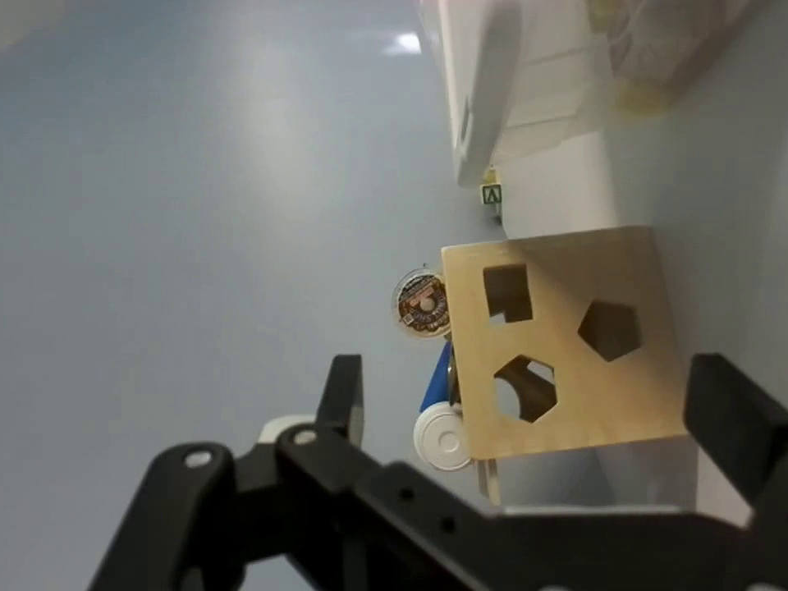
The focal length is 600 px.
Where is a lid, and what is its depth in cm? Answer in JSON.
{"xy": [441, 444], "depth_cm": 40.8}
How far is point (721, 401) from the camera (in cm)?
14.1
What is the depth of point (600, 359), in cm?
38.0
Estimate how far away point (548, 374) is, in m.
0.404
